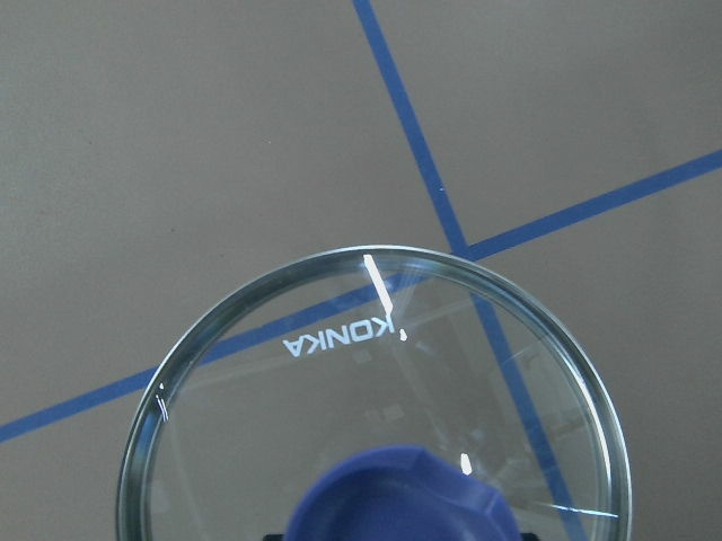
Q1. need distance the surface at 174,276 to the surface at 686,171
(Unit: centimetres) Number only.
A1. 31.5

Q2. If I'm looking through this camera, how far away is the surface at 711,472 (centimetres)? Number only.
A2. 29.6

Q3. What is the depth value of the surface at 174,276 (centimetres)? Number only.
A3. 33.0

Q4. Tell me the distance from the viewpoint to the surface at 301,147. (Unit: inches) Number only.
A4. 12.9

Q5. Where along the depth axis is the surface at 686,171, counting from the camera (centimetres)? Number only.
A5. 30.5

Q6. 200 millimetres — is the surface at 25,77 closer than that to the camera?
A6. no

